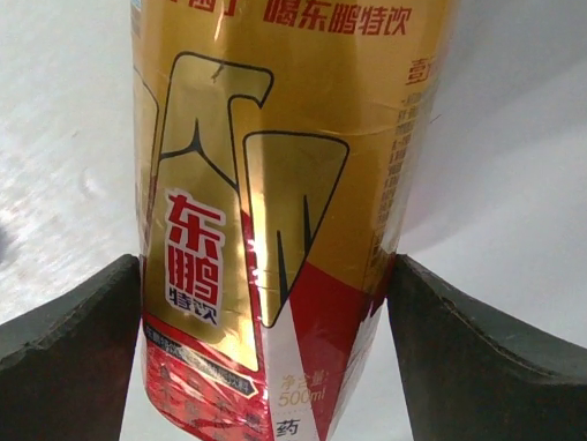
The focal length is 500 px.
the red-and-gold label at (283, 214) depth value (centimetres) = 10
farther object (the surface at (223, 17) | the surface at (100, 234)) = surface at (100, 234)
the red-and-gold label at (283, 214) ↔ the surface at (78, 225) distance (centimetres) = 11
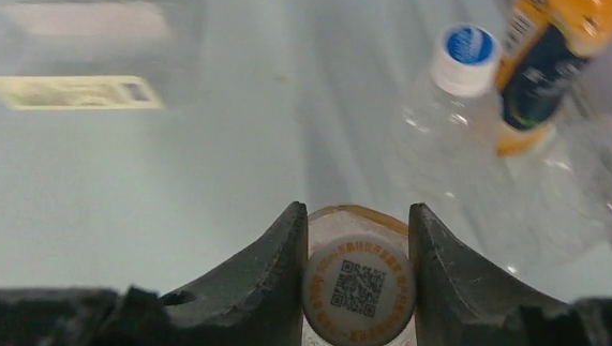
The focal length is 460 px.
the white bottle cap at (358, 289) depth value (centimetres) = 11
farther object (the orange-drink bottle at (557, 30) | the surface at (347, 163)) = surface at (347, 163)
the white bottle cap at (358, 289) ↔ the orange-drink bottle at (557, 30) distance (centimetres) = 25
